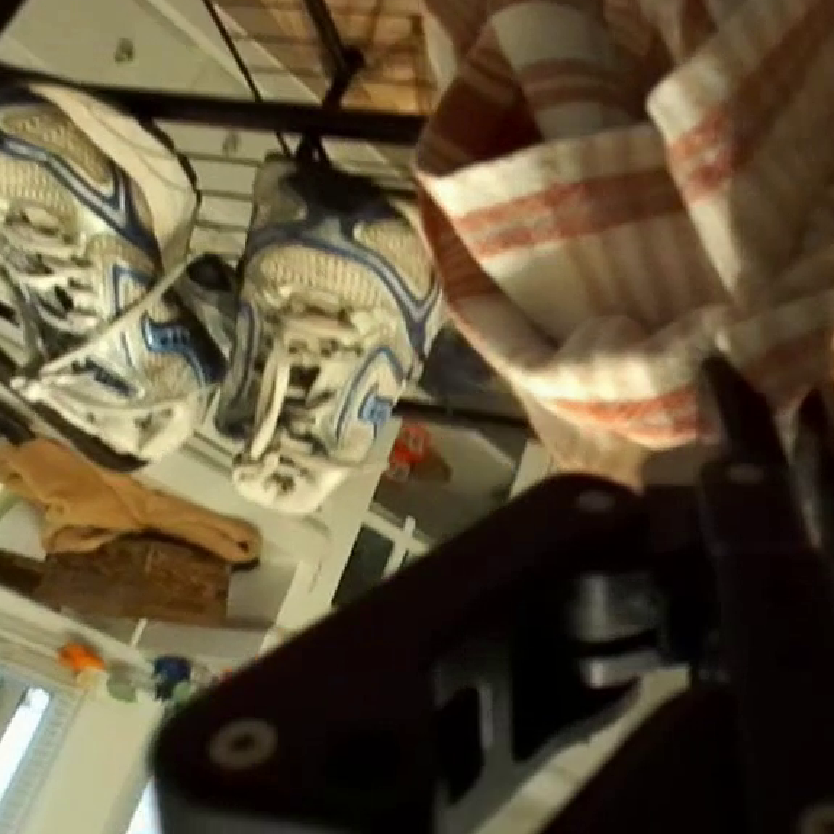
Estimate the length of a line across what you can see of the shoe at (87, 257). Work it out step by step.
Real span ≈ 9.4 cm
Edge pixels: (8, 283), (193, 224)
Span in the image = √((193 - 8)² + (283 - 224)²) = 194 px
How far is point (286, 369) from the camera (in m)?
0.505
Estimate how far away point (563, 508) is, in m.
0.119
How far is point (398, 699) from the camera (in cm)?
9.0
